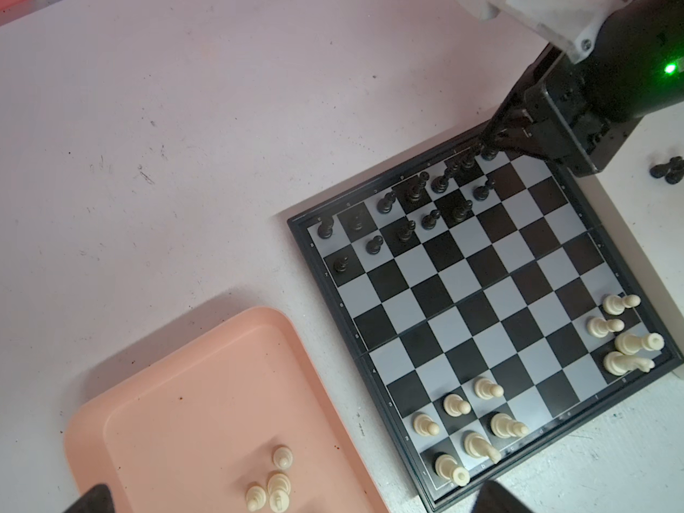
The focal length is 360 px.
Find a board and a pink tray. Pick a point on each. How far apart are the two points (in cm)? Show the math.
Board: at (473, 300), depth ≈ 30.5 cm
Pink tray: at (178, 435), depth ≈ 30.0 cm
Gap in the image plane ≈ 26.9 cm
Depth gap = 30.5 − 30.0 = 0.5 cm
Total distance = √(gap in the image plane² + depth gap²) = √(26.9² + 0.5²) = 26.9 cm
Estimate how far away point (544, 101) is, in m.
0.21
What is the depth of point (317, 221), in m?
0.32
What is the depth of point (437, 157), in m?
0.33
